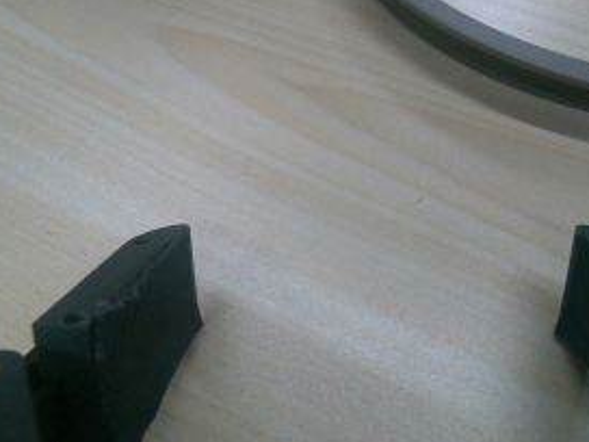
range to the spot at (585, 35) (centimetres) = 14
measured distance the spot at (185, 165) to the spot at (546, 406) (centimetres) = 10
distance from camera to the spot at (202, 269) (centimetres) = 11
closer one (the spot at (76, 178), the spot at (546, 406)) = spot at (546, 406)
est. distance the spot at (76, 178) to the spot at (585, 35) (centimetres) = 16
